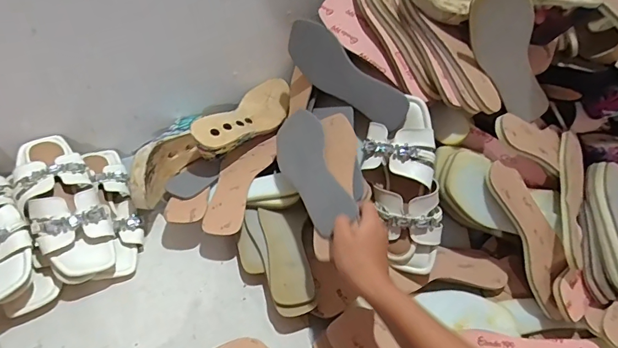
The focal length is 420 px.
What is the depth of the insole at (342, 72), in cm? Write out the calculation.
Edges: (291, 29), (403, 124)
True size ~ 22.4 cm
Apparent size = sqrt((403 - 291)**2 + (124 - 29)**2) = 147 px
Distance from the camera = focal length * true size / apparent size = 420 * 22.4 / 147 = 64.0 cm
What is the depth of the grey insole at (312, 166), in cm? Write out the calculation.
Edges: (283, 122), (332, 233)
True size ~ 16.8 cm
Apparent size = sqrt((332 - 283)**2 + (233 - 122)**2) = 121 px
Distance from the camera = focal length * true size / apparent size = 420 * 16.8 / 121 = 58.3 cm
